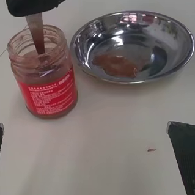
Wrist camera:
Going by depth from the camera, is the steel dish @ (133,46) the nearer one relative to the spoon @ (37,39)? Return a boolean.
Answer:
false
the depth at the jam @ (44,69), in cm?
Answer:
It's roughly 20.2 centimeters from the lens.
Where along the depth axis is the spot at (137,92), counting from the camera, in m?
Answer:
That's 0.270 meters.
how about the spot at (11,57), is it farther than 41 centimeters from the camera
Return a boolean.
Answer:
false
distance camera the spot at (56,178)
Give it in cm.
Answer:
Maybe 20.5 centimeters.
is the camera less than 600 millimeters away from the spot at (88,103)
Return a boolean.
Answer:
true
